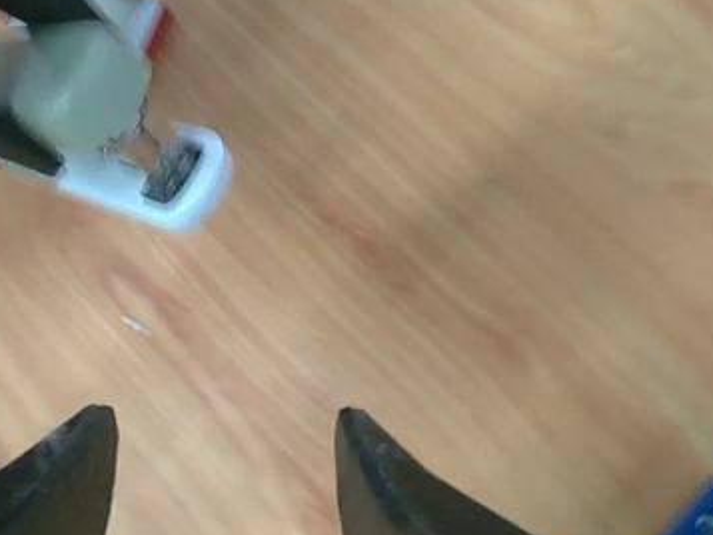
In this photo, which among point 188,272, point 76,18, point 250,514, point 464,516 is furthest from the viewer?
point 188,272

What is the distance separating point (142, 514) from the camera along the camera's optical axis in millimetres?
295

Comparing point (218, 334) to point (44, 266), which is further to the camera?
point (44, 266)

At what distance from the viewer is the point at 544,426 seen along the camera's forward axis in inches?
10.84

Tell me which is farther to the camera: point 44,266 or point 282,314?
point 44,266

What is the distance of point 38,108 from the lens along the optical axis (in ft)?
0.576

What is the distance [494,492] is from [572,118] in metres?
0.138

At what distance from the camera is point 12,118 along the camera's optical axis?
18.1 centimetres

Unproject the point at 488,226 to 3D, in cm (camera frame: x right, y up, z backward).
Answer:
(4.7, 1.5, -29.6)

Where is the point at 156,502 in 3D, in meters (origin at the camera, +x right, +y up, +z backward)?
(-0.079, -0.093, -0.295)

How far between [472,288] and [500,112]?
0.068m

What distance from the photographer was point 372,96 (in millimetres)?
317

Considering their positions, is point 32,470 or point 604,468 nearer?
point 32,470

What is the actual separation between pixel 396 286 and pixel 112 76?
150mm

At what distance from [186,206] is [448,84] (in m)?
0.143

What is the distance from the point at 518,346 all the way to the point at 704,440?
2.59 inches

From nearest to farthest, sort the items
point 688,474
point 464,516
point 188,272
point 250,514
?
point 464,516 → point 688,474 → point 250,514 → point 188,272

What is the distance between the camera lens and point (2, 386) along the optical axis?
12.58 inches

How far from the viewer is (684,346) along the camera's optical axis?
273mm

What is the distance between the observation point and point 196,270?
31.4 cm

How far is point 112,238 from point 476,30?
16.9 cm

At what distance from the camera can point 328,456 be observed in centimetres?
28.7

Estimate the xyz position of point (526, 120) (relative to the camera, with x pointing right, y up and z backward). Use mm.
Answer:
(62, 54, -302)
